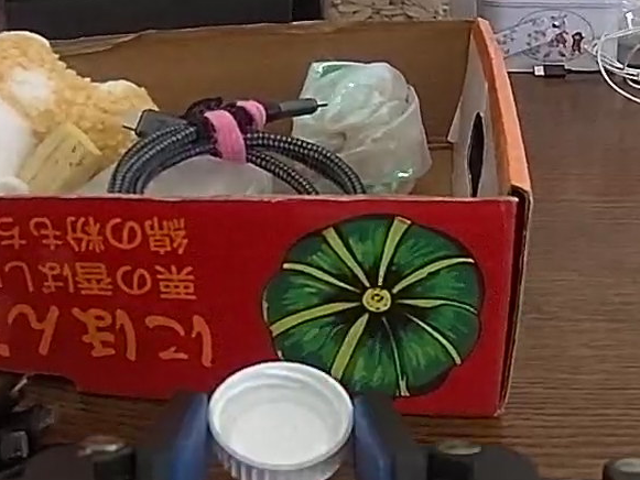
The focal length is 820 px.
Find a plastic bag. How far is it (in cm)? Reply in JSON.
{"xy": [367, 120], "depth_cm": 34.2}
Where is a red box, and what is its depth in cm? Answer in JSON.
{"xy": [104, 294], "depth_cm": 23.1}
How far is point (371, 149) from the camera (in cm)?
34.3
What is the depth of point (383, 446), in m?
0.111
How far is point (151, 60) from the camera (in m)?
0.437
